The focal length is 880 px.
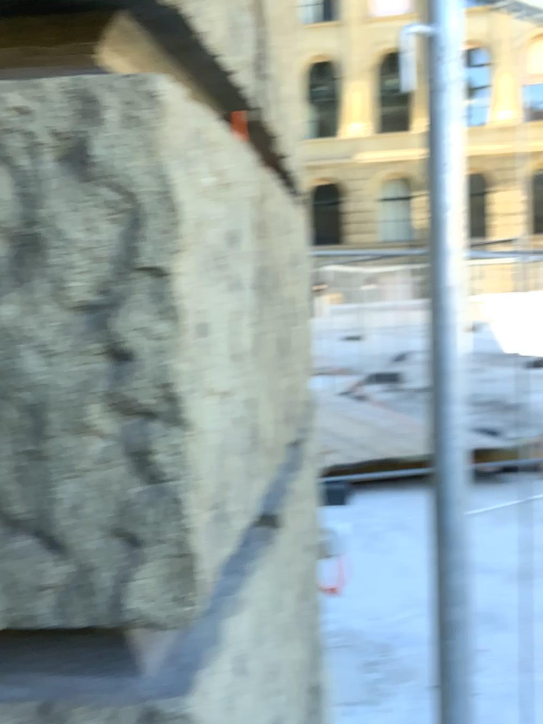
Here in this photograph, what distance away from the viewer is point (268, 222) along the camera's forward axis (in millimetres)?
1336

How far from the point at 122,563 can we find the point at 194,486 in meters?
0.08

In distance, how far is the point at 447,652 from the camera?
3.40 ft

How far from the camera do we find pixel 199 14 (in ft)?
2.79

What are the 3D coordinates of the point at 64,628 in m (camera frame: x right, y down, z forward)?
(-0.18, 0.23, 0.78)

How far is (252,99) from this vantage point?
122 cm

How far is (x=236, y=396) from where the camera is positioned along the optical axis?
952 mm

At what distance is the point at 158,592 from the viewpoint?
715mm

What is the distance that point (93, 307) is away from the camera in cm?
70

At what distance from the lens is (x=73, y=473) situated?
0.72 metres

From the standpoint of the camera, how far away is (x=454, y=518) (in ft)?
3.23

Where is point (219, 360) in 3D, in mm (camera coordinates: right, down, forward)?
(-51, -2, 858)

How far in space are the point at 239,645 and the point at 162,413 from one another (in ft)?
1.14

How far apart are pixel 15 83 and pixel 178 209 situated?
161mm

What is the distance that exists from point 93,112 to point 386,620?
4.06 metres

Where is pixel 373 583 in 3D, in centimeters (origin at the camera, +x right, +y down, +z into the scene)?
(57, 123, 488)
